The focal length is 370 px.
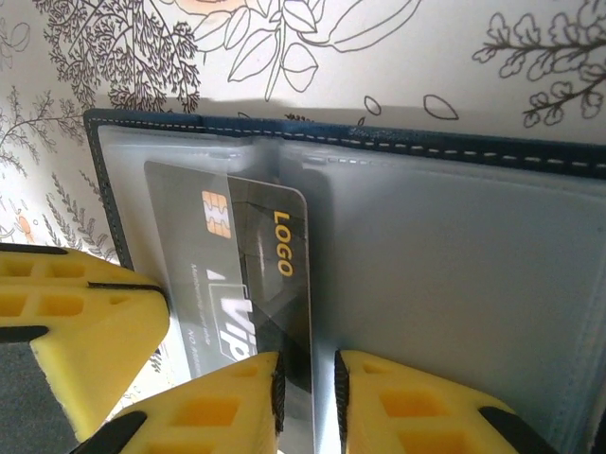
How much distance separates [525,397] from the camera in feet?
0.224

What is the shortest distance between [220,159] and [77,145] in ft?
0.317

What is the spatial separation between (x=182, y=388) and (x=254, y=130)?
0.060 meters

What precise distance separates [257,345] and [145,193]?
0.181 ft

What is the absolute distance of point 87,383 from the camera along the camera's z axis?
0.309 feet

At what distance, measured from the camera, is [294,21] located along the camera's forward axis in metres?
0.077

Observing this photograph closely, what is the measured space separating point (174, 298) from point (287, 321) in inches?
1.94

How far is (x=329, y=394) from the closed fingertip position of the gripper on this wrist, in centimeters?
1.1

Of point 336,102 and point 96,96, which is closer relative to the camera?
point 336,102

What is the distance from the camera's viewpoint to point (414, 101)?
0.068m

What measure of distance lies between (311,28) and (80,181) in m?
0.129

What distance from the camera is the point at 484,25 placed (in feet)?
0.191

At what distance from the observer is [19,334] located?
84 millimetres

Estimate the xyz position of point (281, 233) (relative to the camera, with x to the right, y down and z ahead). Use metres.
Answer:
(-0.005, 0.001, 0.083)

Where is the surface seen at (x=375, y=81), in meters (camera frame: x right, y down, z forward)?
(0.013, -0.028, 0.071)

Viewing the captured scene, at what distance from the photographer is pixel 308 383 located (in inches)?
3.76

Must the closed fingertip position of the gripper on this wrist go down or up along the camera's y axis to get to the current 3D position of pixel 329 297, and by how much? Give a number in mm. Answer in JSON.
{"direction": "up", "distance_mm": 19}

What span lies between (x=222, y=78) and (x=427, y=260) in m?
0.066

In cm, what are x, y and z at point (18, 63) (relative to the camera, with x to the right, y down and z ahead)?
(-12.0, -6.8, 15.3)

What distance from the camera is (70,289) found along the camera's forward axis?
106mm

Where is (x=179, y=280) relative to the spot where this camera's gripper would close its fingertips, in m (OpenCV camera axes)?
(-0.041, -0.019, 0.022)

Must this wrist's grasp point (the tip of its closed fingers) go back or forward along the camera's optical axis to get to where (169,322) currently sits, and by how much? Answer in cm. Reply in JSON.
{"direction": "forward", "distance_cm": 3.0}

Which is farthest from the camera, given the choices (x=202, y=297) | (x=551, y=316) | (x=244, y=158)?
(x=202, y=297)

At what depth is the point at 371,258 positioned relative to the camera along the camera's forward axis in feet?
0.255

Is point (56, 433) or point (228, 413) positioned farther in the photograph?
point (56, 433)

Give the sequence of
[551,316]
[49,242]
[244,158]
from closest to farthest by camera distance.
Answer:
[551,316] → [244,158] → [49,242]
